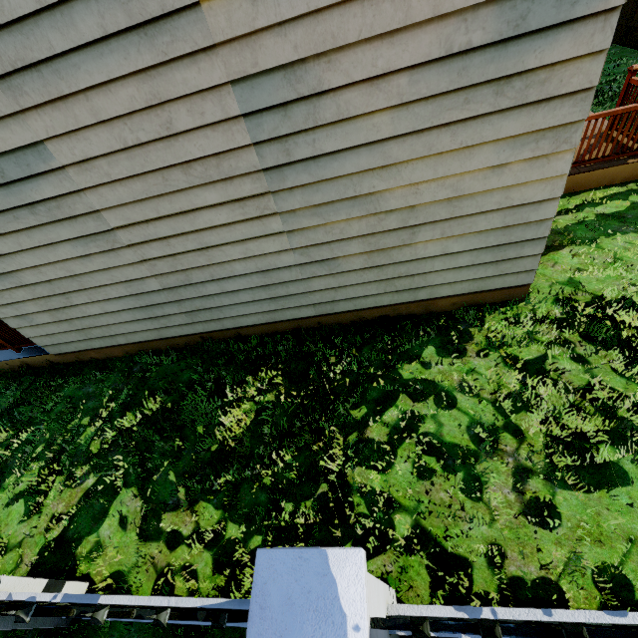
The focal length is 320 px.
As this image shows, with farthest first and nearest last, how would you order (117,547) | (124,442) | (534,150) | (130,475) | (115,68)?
(124,442)
(130,475)
(117,547)
(534,150)
(115,68)

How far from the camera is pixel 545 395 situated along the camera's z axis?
141 inches

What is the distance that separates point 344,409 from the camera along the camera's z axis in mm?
4125

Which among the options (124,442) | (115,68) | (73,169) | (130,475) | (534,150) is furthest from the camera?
(124,442)

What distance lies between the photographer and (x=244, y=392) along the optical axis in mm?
4574

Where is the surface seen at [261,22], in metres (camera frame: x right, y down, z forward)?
(-0.44, -2.26, 2.44)

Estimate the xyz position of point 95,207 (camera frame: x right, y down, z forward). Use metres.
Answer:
(-2.54, -1.26, 3.63)

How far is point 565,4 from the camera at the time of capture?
91.5 inches

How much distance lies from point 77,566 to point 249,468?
2.13m

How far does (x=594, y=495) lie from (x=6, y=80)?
6430 millimetres

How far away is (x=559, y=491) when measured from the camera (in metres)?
3.04

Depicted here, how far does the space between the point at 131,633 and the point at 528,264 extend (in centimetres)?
595

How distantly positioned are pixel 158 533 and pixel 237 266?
330 cm

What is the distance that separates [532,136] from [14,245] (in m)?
6.01

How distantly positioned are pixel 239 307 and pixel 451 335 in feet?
10.1

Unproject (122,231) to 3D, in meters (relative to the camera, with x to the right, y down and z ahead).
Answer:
(-2.39, -1.06, 3.87)

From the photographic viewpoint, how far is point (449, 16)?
7.86 ft

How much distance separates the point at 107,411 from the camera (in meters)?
5.08

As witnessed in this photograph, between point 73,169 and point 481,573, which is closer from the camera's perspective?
point 481,573

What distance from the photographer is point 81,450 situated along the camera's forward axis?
4703 mm

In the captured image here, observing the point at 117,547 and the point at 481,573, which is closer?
the point at 481,573

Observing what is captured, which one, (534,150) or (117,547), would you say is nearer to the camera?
(534,150)

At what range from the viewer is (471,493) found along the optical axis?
320cm
